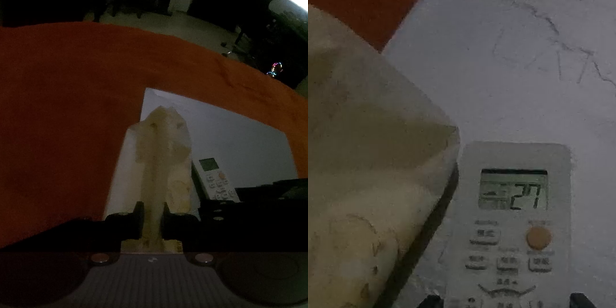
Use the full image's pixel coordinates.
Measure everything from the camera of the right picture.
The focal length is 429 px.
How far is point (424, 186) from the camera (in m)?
0.151
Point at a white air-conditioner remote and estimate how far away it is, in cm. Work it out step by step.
Location: (507, 277)
Opposite edges: (447, 280), (569, 284)
Apparent size = √((569 − 447)² + (284 − 280)²) = 122 px
True size ≈ 3.8 cm
Depth = focal length × true size / apparent size = 429 × 3.8 / 122 = 13.4 cm
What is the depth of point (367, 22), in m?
0.261
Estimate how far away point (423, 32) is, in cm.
20.3
